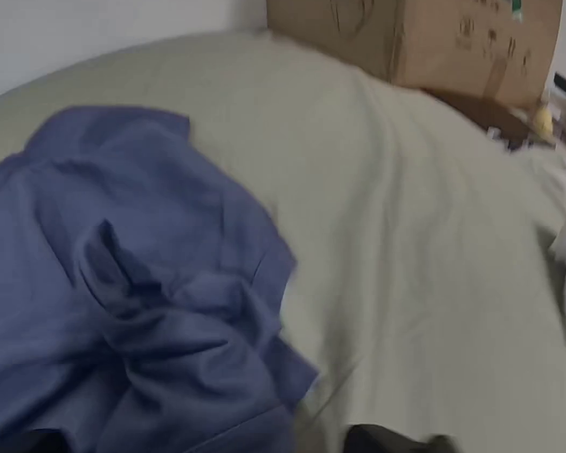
**is the spot at (104, 100) behind the spot at (268, 134) depth-wise
A) Yes B) No**
A

**Of the spot at (255, 71) and the spot at (365, 50), which is a longer way from the camera?
A) the spot at (255, 71) B) the spot at (365, 50)**
B

**Tell me how far into the scene the spot at (386, 226) sits, measured from the camera.
A) 60 centimeters B) 21 centimeters C) 35 centimeters D) 12 centimeters**
B

**I need the actual distance from the spot at (365, 50) to the spot at (256, 245), not the on-screen one.
A) 12 centimeters B) 105 centimeters C) 25 centimeters D) 51 centimeters**
D

**How far away from the viewer does the spot at (256, 245) sit?
A) 18 centimeters B) 31 centimeters**
A

**does the camera sit more than 29 centimeters from the spot at (357, 90)
A) Yes B) No**
A

